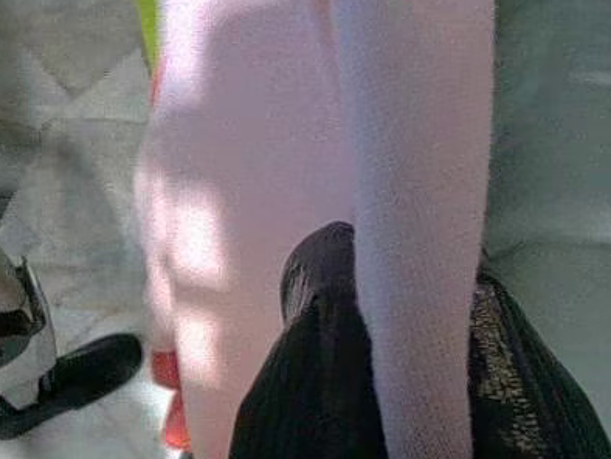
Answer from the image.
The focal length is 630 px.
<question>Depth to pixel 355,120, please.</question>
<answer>6.1 cm</answer>
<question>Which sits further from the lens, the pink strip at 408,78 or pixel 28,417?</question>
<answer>pixel 28,417</answer>
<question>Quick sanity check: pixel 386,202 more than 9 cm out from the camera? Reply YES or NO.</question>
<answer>NO</answer>
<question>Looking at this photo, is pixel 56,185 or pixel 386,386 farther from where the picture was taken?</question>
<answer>pixel 56,185</answer>
